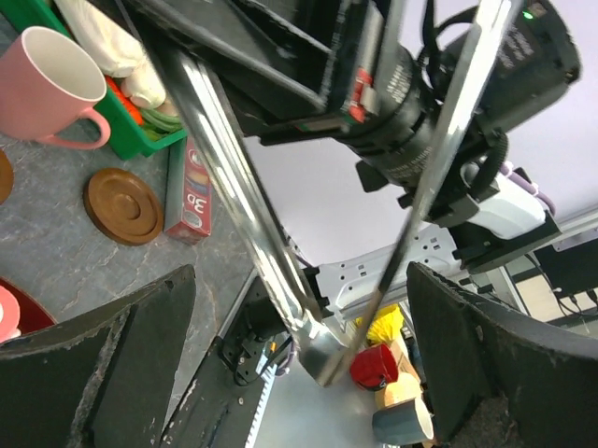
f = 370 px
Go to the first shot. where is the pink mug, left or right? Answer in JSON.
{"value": "left"}
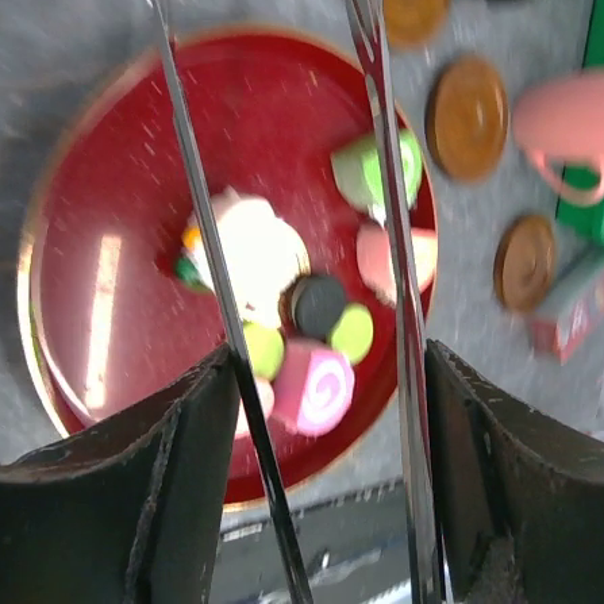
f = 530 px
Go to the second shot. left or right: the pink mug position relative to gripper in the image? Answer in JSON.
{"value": "right"}
